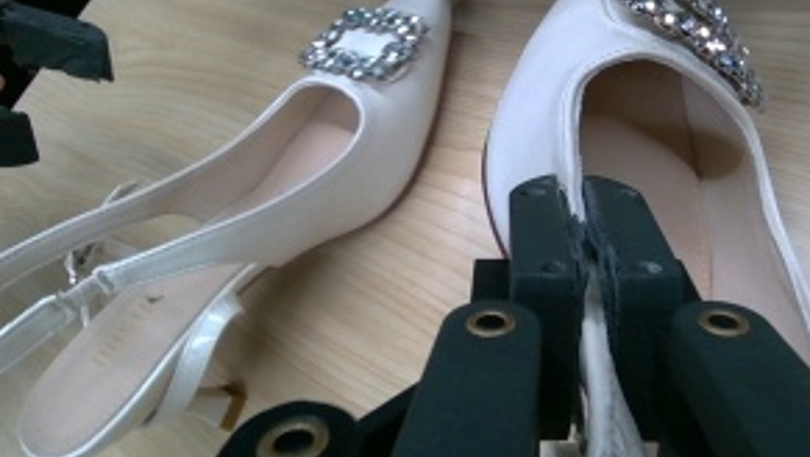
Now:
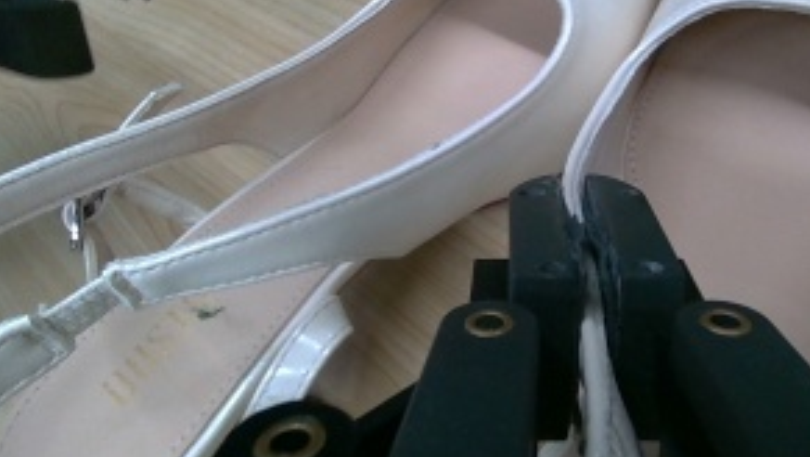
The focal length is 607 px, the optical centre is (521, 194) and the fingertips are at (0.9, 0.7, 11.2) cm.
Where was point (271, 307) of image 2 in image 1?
[195, 301]
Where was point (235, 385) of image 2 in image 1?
[171, 346]
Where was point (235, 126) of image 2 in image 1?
[173, 202]
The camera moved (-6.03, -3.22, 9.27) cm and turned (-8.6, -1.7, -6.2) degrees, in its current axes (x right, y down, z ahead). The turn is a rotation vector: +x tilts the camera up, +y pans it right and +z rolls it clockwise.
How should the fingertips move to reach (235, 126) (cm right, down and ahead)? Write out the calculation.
In image 1: (173, 202)
Lens distortion: small
Corrected for the turn = (173, 202) rotated by (8.6, 1.7, 6.2) degrees = (198, 74)
Parallax in y = 74 - 126 = -52 px
Pixels from centre = 74 - 194 = -120 px
Depth = (focal length × move down - pixels from centre × move ahead) / parallax = (607 × (-3.22) - (-120) × 9.27) / (-52) = (-1954.54 - (-1112.4)) / (-52) = -842.14 / (-52) = 16.2 cm
Right of the camera = (x - centre x) × depth / focal length = (235 - 521) × 16.2 / 607 = -7.6 cm
Down from the camera = (y - centre y) × depth / focal length = (126 - 194) × 16.2 / 607 = -1.8 cm
From the fingertips = (right, down, depth) - fingertips = (-7.6, -1.8, 16.2) - (0.9, 0.7, 11.2) = (-8.5, -2.5, 5.0) cm
Is that point where the fingertips would close? no
